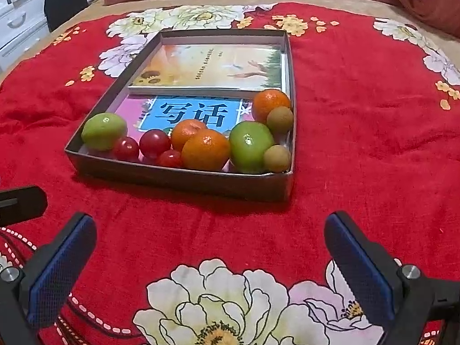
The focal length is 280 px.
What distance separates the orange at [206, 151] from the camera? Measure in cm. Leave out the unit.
22
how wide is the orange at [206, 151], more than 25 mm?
Yes.
